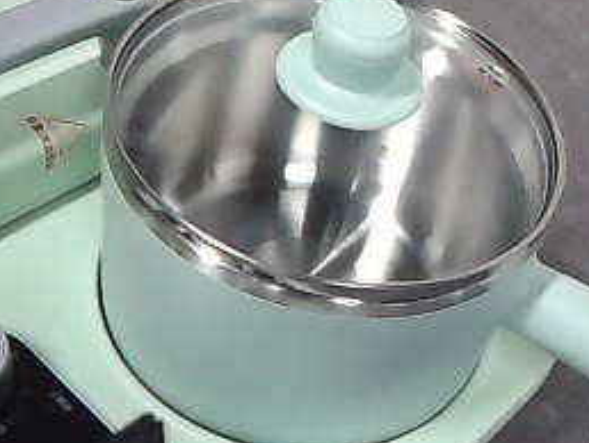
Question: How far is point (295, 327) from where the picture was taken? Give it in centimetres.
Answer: It's roughly 30.7 cm from the lens.

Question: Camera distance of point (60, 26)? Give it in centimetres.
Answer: It's roughly 38.8 cm from the lens.

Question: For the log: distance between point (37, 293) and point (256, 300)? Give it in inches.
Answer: That's roughly 4.8 in.

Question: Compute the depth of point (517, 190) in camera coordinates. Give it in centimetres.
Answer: Roughly 35.8 cm from the viewpoint.

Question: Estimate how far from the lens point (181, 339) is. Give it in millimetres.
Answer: Maybe 335 mm.

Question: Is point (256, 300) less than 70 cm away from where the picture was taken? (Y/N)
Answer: Y.

